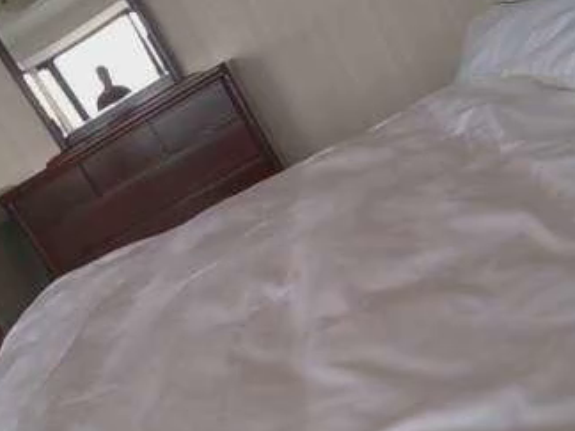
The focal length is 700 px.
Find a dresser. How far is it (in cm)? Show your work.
Position in the image: (185, 149)
Edges: (27, 234), (251, 114)
Span in the image = √((251 - 27)² + (234 - 114)²) = 254 px
True span ≈ 112.3 cm
Distance = focal length · true span / span in the image = 700 · 112.3 / 254 = 309.5 cm
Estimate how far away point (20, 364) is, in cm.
115.8
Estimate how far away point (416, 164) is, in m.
0.97
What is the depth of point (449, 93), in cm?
139.7
